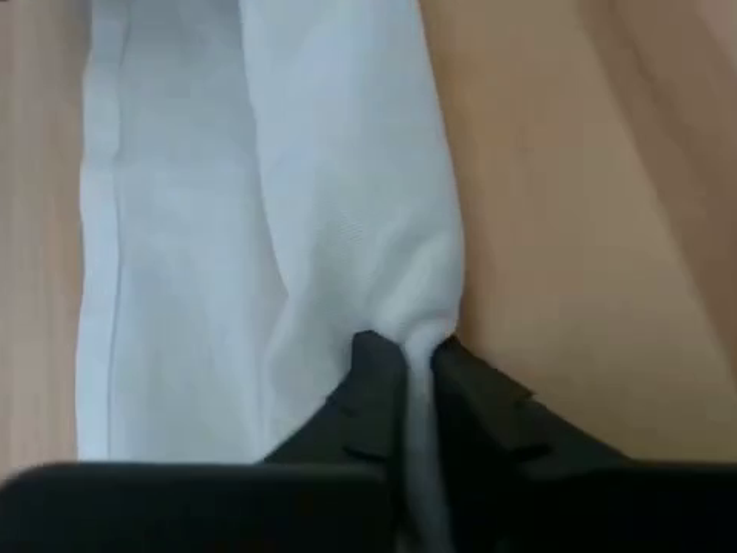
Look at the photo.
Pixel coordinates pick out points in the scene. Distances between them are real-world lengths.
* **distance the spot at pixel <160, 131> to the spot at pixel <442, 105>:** 8 cm
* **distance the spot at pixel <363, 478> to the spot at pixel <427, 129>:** 9 cm
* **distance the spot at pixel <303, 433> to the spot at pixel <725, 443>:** 7 cm
